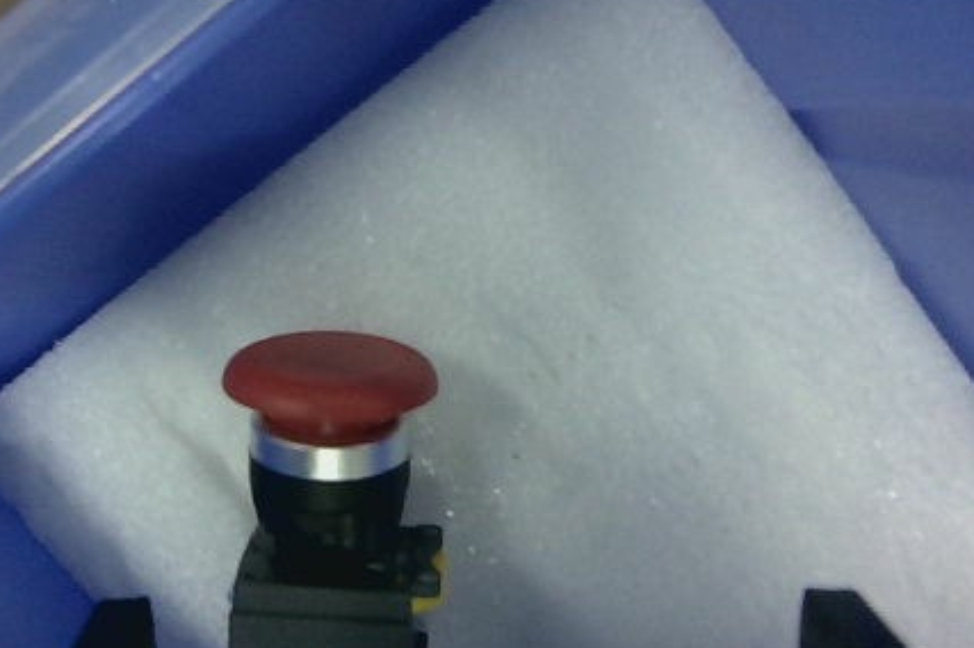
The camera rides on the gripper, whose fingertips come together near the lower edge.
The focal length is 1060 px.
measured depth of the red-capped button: 17.5 cm
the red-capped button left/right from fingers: left by 2.2 cm
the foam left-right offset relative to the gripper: right by 5.0 cm
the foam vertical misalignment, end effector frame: up by 1.8 cm
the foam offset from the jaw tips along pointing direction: 5.2 cm
